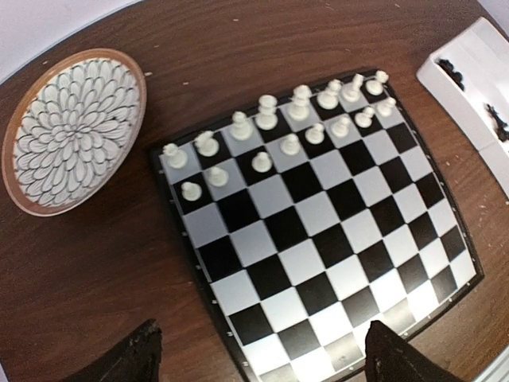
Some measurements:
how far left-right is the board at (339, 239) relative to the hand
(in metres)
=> Right: 0.068 metres
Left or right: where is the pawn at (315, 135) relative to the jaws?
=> Right
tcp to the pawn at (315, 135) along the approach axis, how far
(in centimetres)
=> 18.5 centimetres
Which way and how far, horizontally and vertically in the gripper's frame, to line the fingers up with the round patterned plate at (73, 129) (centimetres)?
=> Left: 22.5 centimetres / up: 5.6 centimetres
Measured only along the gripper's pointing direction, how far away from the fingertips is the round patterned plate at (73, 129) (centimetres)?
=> 20.1 centimetres
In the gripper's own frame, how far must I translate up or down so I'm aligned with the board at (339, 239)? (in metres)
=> Down: 0.041 metres
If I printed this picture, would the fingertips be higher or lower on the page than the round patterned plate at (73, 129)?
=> Lower
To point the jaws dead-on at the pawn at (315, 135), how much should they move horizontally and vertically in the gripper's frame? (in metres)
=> Right: 0.048 metres / up: 0.040 metres
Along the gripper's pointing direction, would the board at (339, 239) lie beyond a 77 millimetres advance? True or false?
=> True
